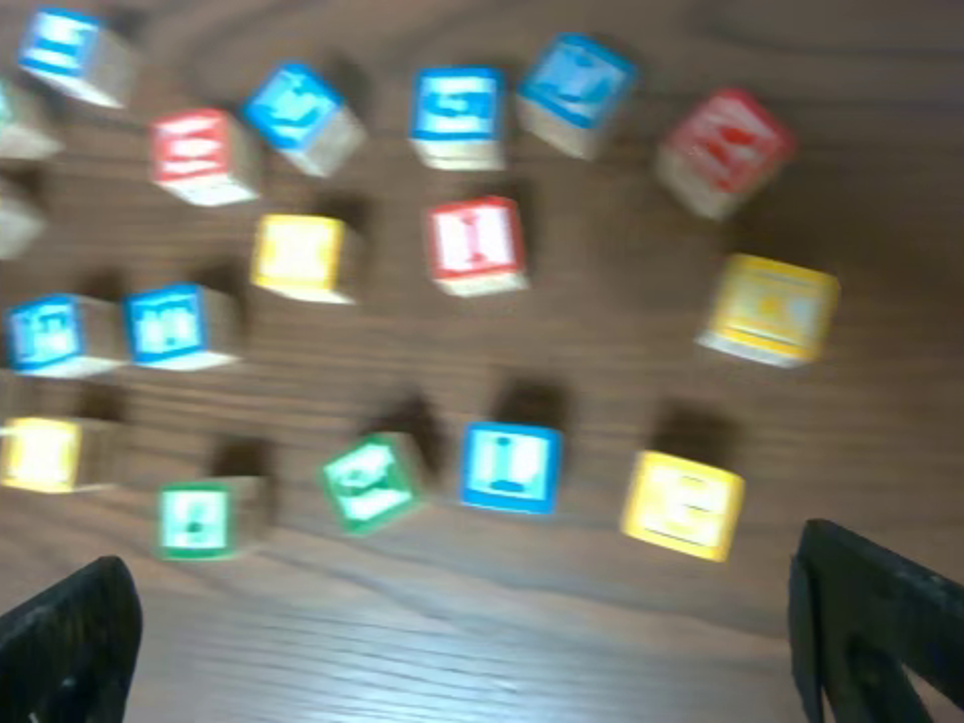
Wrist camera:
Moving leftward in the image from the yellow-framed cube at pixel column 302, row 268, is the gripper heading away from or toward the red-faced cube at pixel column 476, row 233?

away from

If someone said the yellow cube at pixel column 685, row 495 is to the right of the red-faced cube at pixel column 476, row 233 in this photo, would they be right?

yes

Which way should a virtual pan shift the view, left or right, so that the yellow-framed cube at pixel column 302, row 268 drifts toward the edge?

right

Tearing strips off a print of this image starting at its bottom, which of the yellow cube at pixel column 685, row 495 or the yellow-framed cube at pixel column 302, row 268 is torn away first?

the yellow cube

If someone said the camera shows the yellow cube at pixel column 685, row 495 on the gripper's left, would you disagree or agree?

disagree

